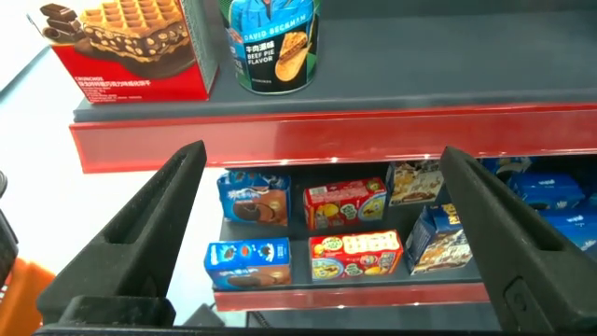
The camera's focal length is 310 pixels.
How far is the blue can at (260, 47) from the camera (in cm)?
22.7
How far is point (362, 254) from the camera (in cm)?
49.2
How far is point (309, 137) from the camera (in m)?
0.23
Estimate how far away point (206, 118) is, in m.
0.23
